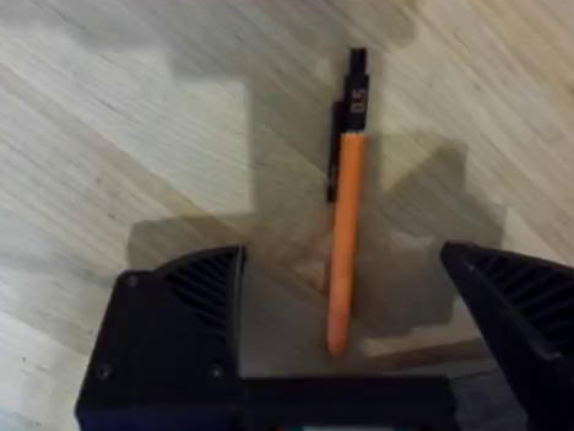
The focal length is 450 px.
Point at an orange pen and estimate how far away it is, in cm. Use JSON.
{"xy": [347, 146], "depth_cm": 18.6}
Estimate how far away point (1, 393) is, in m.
0.213
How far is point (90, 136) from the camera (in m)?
0.179
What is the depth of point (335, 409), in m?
0.107
